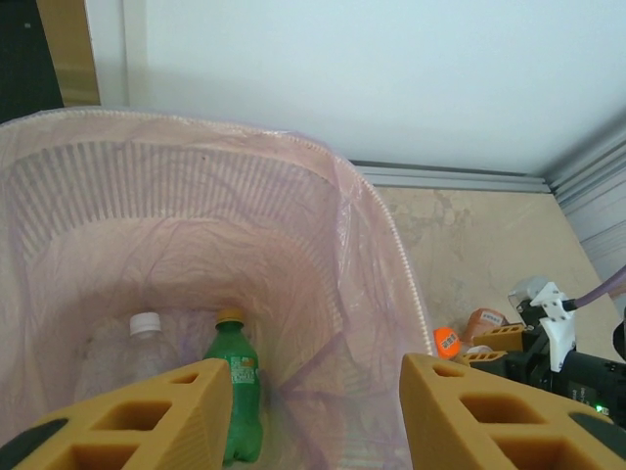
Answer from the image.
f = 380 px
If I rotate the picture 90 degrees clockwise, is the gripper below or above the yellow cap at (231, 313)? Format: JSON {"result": "below"}
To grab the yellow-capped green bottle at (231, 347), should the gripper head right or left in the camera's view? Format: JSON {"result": "left"}
